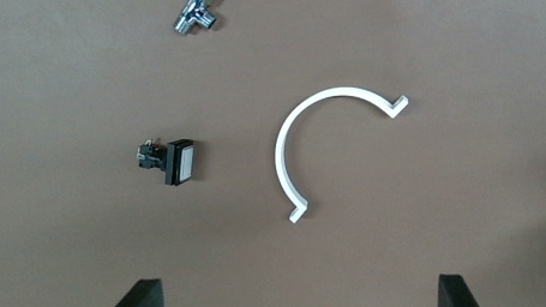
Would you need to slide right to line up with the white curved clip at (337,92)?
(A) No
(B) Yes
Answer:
B
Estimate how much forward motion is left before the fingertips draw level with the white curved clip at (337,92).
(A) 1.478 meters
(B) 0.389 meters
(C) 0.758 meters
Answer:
B
